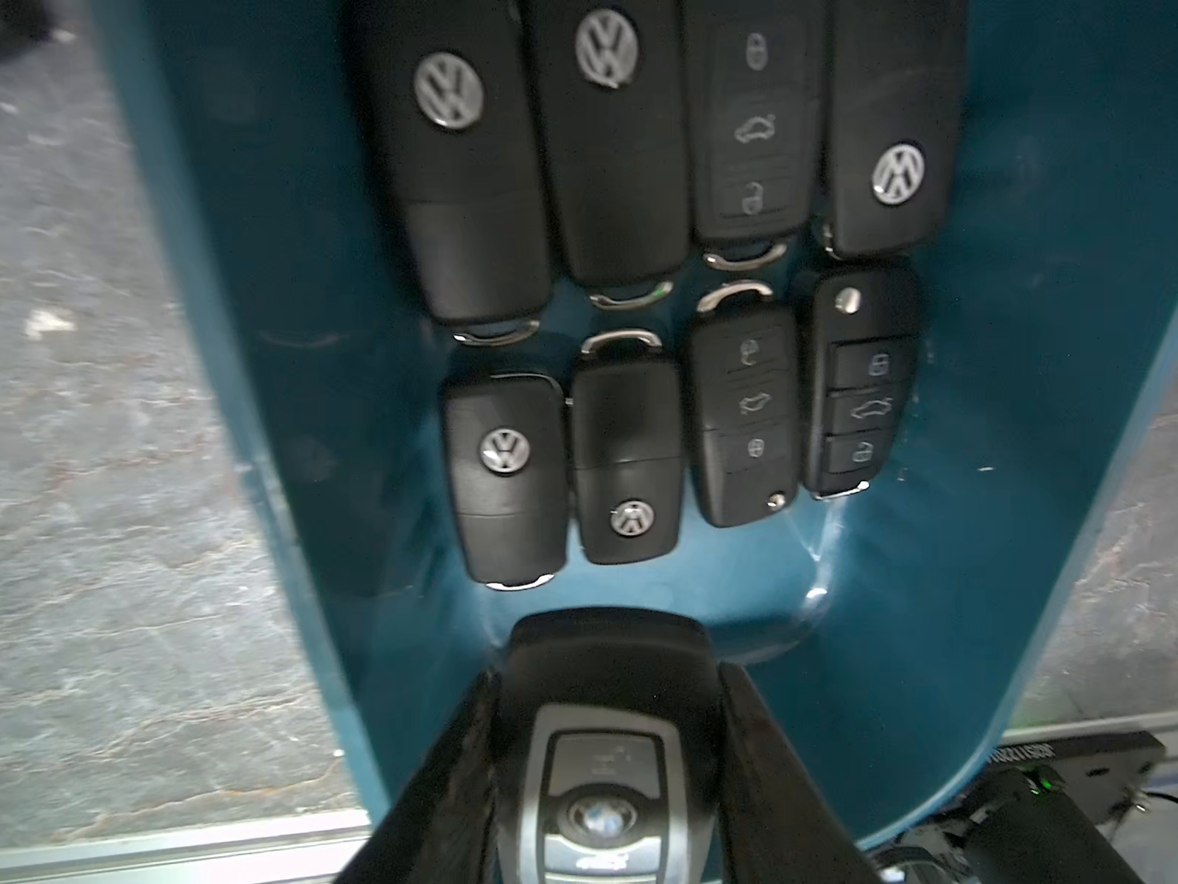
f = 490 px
Before I go further, how long is the black flip key fob near (626, 394)? Answer: 0.066 meters
How much jaw opening does the car key near (503, 412) require? Answer: 0.031 meters
In this image, is the black flip key fob near (626, 394) narrower than 0.041 meters? Answer: yes
Can you tell how far the car key near (503, 412) is from the camera? Answer: 0.125 meters
So how far away from us is the black flip key fob near (626, 394) in this picture? Answer: 0.129 meters
